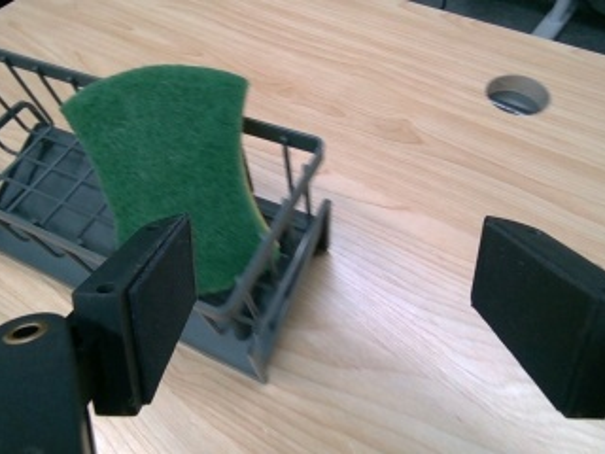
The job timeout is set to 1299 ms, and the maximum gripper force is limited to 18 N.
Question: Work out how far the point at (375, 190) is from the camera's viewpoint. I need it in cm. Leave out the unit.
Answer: 29.3

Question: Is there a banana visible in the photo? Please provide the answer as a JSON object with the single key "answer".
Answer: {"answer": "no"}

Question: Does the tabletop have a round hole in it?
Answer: Yes, it does.

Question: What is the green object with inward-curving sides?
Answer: It is a cleaning sponge.

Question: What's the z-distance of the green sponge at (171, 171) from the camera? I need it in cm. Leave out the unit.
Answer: 17.8

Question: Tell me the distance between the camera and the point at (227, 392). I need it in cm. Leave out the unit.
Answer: 22.6

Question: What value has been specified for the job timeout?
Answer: 1299 ms

